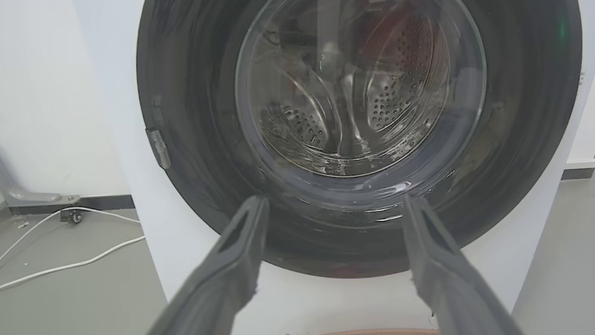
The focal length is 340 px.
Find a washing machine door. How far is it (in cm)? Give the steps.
Position in the image: (189, 118)
Opposite edges: (142, 111), (570, 111)
Apparent size = 570 - 142 = 428 px
Real size: about 48.8 cm
Depth = focal length * real size / apparent size = 340 * 48.8 / 428 = 38.8 cm
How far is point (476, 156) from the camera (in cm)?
44.8
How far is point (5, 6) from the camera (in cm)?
79.0
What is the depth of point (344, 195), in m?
0.50
